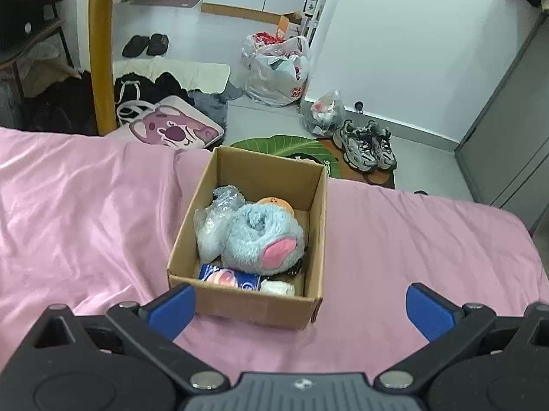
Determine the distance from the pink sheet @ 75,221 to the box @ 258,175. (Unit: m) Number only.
0.277
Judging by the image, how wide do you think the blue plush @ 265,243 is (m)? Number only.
0.090
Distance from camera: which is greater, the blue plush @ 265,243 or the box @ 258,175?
box
